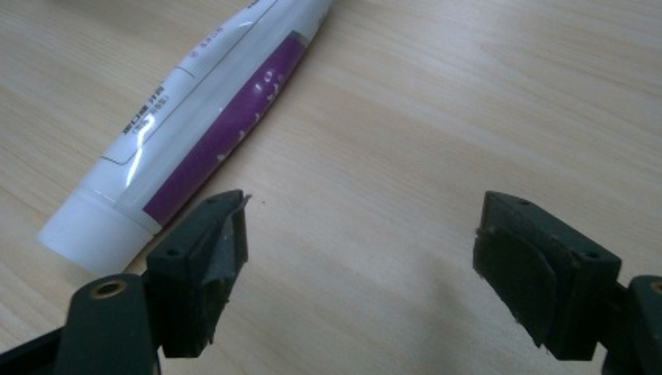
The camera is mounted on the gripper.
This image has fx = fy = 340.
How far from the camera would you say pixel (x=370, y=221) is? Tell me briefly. Somewhere near 13 centimeters.
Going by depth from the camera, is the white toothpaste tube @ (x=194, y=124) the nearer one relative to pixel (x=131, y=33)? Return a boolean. True
